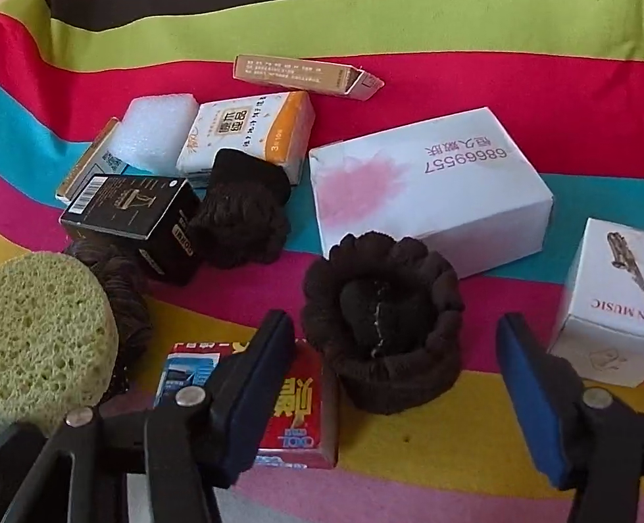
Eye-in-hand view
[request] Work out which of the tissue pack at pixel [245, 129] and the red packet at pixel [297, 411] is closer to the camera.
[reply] The red packet
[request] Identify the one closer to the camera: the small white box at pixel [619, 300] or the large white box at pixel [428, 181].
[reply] The small white box
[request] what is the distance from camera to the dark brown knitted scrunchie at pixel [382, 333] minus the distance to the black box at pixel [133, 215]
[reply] -7.6 centimetres
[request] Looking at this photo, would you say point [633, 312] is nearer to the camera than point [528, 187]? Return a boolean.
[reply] True
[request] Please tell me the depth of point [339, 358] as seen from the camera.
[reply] 10.1 centimetres
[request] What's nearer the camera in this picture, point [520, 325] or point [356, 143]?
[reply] Point [520, 325]
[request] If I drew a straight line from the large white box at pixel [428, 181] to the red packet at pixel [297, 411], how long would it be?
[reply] 9.4 centimetres
